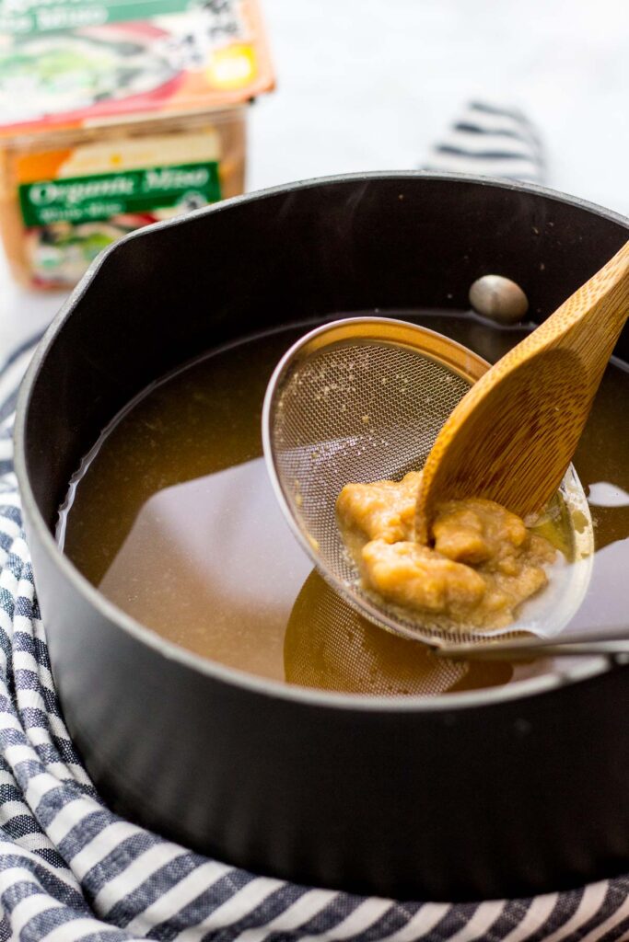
Prompt: Estimate depth: the metal rivet on pot. Report lengths in metres. Format: JSON
Response: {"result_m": 0.510}

Prompt: What's the actual width across the metal rivet on pot, in metres? Format: JSON
Response: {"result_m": 0.018}

Prompt: In three-dimensional space, how far apart are the metal rivet on pot at pixel <498, 299> and the fine mesh strainer at pixel <366, 439>, in metres? Format: JSON
Response: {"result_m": 0.076}

